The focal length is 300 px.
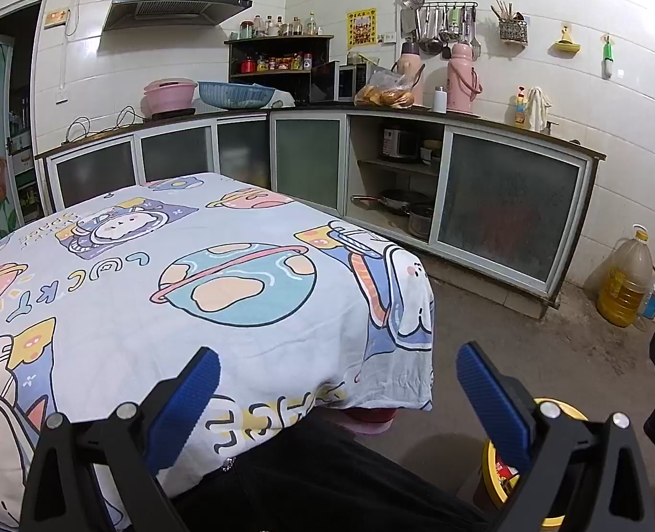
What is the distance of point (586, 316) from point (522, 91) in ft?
3.929

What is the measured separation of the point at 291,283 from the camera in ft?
0.990

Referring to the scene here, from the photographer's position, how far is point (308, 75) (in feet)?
6.509

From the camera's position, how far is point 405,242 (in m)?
1.387

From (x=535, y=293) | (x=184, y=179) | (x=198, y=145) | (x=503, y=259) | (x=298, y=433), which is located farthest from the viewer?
(x=198, y=145)

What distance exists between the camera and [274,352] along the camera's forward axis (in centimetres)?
24.1

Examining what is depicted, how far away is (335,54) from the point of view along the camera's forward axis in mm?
1816

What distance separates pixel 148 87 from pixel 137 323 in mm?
1884

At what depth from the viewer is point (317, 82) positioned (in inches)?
63.55

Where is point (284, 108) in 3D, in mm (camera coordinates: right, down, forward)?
(-265, -950, 1605)

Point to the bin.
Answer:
(490,455)

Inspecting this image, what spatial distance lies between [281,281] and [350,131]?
1.306m

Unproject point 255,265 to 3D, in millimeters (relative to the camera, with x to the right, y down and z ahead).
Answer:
(-81, -1, 329)

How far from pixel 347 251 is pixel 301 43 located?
7.598 feet

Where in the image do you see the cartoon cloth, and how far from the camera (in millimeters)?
(146, 275), 305 millimeters

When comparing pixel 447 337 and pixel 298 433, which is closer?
pixel 298 433

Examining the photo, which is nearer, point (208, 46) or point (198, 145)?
point (198, 145)

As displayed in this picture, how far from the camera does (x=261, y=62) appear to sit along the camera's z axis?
1.903 meters

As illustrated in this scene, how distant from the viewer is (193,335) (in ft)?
0.742
